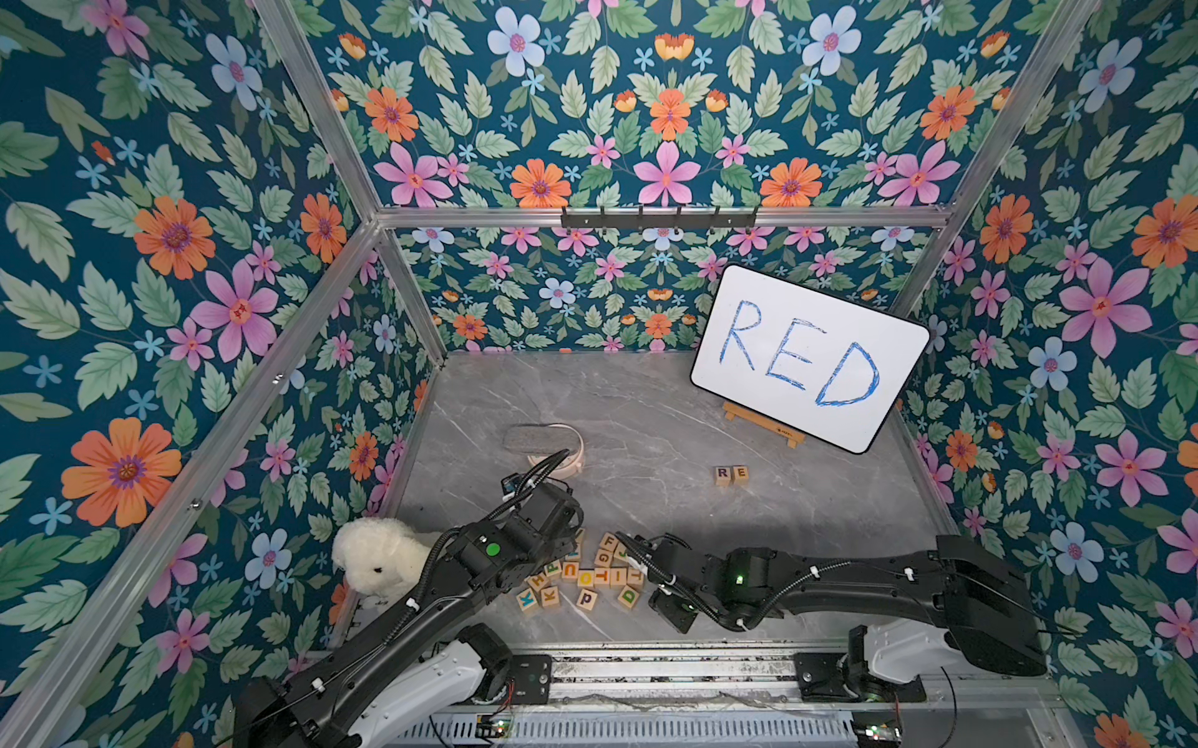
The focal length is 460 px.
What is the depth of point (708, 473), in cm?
100.4
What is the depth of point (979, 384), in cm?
91.2
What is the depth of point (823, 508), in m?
0.951
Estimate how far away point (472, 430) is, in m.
1.080
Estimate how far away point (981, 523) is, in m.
0.914
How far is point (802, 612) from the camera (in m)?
0.526
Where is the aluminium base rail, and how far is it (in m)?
(614, 677), 0.764 m
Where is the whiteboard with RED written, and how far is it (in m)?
(833, 370), 0.936 m
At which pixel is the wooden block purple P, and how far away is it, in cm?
(586, 600), 81.0 cm
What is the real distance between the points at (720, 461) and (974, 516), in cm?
51.8
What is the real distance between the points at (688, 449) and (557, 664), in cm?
50.0
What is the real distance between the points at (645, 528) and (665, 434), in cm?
23.8
